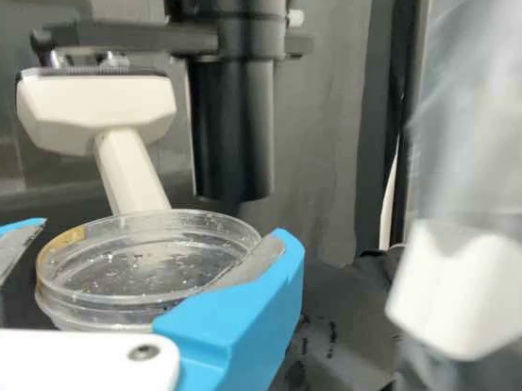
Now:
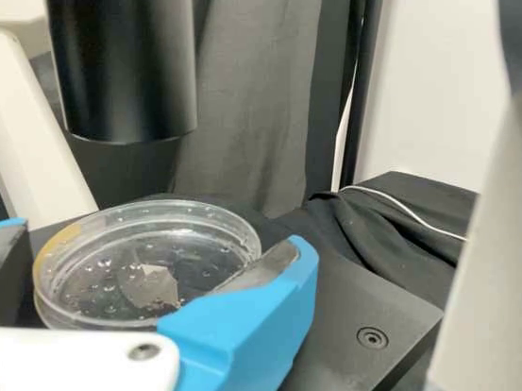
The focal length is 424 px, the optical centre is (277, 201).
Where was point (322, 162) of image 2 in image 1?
[369, 223]
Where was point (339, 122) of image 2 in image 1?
[383, 185]
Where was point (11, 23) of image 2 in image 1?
[136, 124]
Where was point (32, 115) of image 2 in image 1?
[149, 185]
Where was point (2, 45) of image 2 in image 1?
[129, 138]
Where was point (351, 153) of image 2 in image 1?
[396, 213]
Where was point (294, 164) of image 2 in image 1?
[342, 224]
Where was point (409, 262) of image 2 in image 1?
hidden
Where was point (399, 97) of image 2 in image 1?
hidden
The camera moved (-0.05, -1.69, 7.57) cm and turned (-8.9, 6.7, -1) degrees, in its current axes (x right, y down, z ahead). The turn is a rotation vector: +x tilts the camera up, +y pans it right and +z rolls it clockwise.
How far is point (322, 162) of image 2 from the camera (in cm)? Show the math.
Match in image 1: (369, 223)
Lens distortion: small
Corrected for the turn = (369, 223) rotated by (8.9, -6.7, 1) degrees = (318, 158)
Disparity in x = 318 − 322 = -4 px, too small to triangulate
Depth ≈ 84.8 cm
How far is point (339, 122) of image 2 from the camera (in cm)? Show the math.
Match in image 1: (383, 185)
Lens distortion: small
Corrected for the turn = (383, 185) rotated by (8.9, -6.7, 1) degrees = (334, 121)
Disparity in x = 334 − 339 = -5 px, too small to triangulate
Depth ≈ 83.9 cm
